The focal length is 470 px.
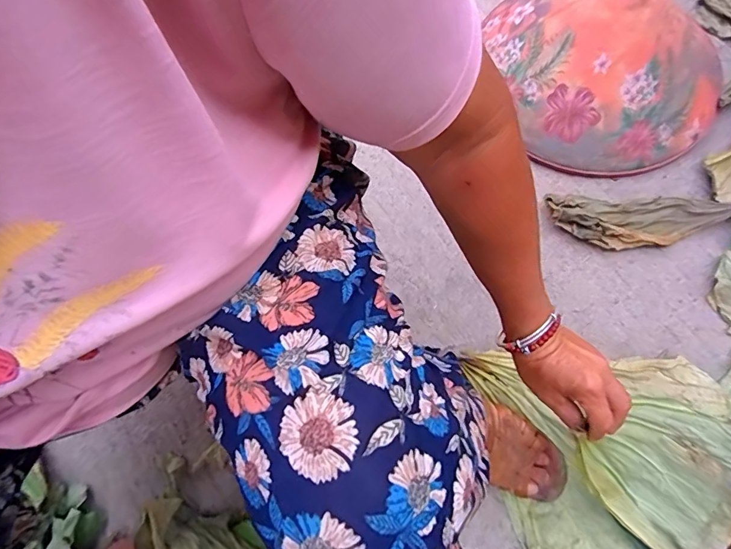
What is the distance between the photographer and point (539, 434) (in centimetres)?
57.0

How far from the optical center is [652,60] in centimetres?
64.0

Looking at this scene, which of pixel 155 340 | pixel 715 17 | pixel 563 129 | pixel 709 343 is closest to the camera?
pixel 155 340

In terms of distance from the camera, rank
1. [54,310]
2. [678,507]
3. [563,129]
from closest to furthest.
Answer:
1. [54,310]
2. [678,507]
3. [563,129]

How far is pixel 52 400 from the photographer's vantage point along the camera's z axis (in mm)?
282

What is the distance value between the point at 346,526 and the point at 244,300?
4.77 inches

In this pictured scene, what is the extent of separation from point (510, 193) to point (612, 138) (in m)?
0.45

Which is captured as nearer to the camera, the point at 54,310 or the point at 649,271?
the point at 54,310

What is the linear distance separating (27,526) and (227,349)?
16.74 inches

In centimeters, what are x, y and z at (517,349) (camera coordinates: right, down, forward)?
(14.1, 6.9, 42.1)

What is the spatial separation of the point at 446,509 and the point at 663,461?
1.407ft

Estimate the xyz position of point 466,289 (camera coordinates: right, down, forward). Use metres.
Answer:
(0.149, 0.022, 0.673)

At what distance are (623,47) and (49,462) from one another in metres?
0.97

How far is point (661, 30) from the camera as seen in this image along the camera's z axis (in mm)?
634

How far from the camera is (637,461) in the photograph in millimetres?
509

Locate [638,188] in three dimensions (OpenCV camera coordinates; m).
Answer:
(0.420, -0.132, 0.688)

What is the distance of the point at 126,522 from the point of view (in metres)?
0.63

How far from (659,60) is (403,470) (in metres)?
0.73

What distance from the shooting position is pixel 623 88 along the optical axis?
0.65m

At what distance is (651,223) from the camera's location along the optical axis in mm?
652

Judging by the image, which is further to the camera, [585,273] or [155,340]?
[585,273]

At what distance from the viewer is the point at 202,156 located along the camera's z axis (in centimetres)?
18.4

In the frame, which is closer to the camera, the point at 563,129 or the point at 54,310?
the point at 54,310
